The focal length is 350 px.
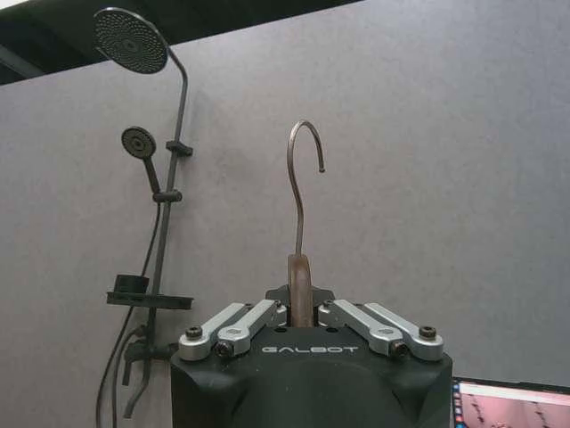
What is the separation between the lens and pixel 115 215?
1392mm

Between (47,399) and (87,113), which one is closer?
(47,399)

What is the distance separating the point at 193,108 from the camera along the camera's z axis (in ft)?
4.534

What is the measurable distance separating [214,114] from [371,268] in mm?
822

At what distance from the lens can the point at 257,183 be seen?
3.939 ft

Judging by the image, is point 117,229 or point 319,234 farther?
point 117,229

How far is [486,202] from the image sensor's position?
943 mm

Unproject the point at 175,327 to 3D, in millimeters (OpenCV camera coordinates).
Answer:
(-357, 377, 1176)

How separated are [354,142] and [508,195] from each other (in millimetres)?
458

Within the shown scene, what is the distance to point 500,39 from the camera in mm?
1027

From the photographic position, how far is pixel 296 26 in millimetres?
1298

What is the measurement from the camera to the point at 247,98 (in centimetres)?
130.0

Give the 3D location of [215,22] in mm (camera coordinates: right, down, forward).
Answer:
(-675, -2003, 3572)

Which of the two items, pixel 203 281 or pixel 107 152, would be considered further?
pixel 107 152

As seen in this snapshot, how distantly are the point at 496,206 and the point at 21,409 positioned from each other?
1.787 metres

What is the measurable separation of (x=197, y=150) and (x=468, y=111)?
926 mm

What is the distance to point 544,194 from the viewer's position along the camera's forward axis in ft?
2.951
